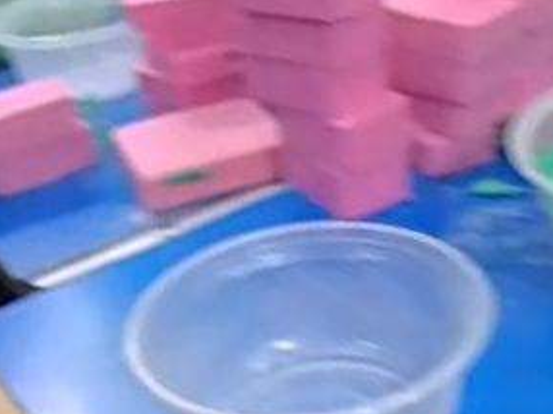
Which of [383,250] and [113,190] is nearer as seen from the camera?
[383,250]

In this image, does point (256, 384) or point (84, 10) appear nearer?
point (256, 384)

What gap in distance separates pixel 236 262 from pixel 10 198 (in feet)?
0.908

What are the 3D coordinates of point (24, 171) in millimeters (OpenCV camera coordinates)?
(-162, -23, 705)

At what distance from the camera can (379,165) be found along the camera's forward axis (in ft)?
1.957

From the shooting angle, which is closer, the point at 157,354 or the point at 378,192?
the point at 157,354

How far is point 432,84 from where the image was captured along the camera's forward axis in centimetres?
59.9

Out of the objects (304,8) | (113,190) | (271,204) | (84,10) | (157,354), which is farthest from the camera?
(84,10)

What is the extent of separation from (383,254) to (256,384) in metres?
0.075

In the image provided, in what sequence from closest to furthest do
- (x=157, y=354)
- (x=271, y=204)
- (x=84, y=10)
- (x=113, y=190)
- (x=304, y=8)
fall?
1. (x=157, y=354)
2. (x=304, y=8)
3. (x=271, y=204)
4. (x=113, y=190)
5. (x=84, y=10)

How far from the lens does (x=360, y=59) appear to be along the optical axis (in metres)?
0.574

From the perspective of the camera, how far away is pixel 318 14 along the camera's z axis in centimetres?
54.5

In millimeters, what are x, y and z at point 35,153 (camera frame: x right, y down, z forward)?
(-155, -34, 707)

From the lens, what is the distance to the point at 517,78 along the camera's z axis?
0.628 metres

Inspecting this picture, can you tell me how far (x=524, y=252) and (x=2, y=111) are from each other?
342mm

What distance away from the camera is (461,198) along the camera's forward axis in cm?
61.2

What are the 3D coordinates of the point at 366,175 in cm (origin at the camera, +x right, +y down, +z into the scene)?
(4.8, -1.7, 59.2)

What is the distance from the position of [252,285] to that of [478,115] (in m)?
0.215

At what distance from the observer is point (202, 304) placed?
462 millimetres

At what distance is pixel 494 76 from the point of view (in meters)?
0.613

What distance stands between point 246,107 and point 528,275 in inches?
10.16

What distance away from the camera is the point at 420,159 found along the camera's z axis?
629 millimetres

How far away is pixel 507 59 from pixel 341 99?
0.352 ft
